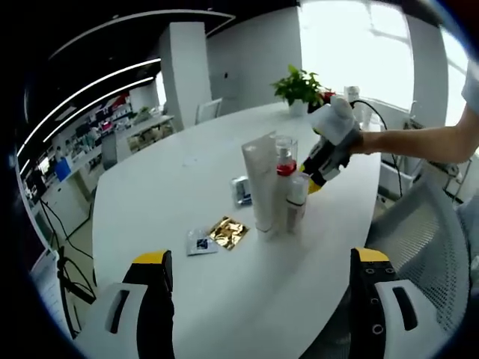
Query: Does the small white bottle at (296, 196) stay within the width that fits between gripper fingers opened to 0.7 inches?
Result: nope
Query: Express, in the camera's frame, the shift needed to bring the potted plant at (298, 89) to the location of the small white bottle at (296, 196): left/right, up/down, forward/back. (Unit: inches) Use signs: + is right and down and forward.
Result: [-8.9, +25.3, -26.1]
